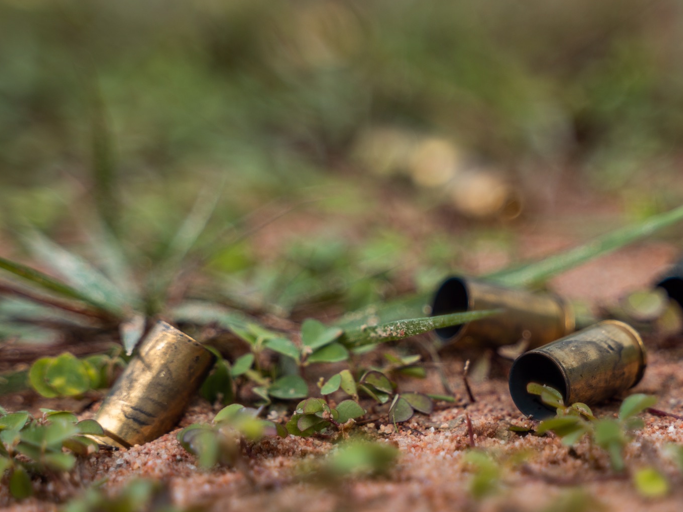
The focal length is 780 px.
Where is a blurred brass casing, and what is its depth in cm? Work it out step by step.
Position in the image: (504, 323)
Opposite edges: (431, 305), (574, 323)
Span in pixels = √((574 − 431)² + (323 − 305)²) = 144 px
Real span ≈ 2.1 cm
Distance = focal length × real span / span in pixels = 780 × 2.1 / 144 = 11.4 cm
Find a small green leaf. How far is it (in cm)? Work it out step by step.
Position in the image: (407, 327)
Opposite edges: (340, 341), (497, 309)
Span in pixels = √((497 − 340)² + (341 − 309)²) = 160 px
Real span ≈ 2.2 cm
Distance = focal length × real span / span in pixels = 780 × 2.2 / 160 = 10.7 cm
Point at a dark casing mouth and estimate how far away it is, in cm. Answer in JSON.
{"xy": [535, 375], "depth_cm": 10.8}
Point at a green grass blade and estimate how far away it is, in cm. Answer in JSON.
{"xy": [621, 236], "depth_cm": 12.7}
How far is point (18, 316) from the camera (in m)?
0.126
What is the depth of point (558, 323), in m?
0.118
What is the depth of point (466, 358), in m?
0.121
